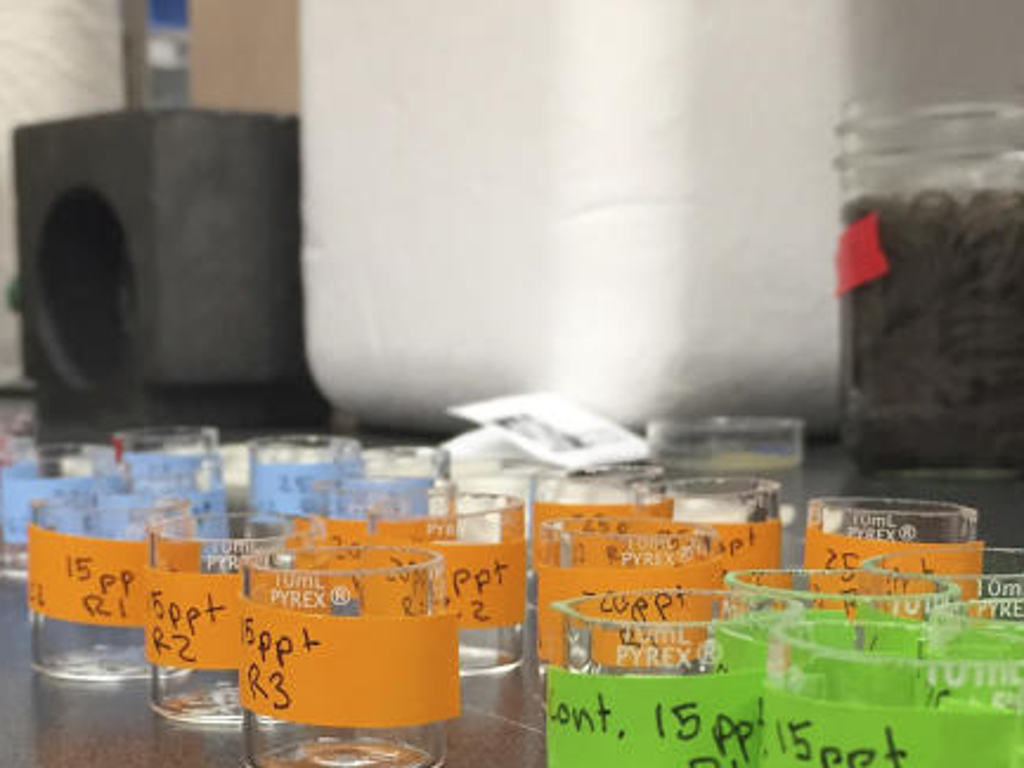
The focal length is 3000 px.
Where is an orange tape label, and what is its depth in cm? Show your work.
Position in the image: (348, 669)
Edges: (242, 662), (459, 681)
Apparent size = sqrt((459 - 242)^2 + (681 - 662)^2) = 218 px
Physical size: about 2.3 cm
Distance = focal length * physical size / apparent size = 3000 * 2.3 / 218 = 31.7 cm
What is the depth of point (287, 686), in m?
0.312
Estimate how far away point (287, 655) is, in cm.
31.1
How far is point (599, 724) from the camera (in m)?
0.285
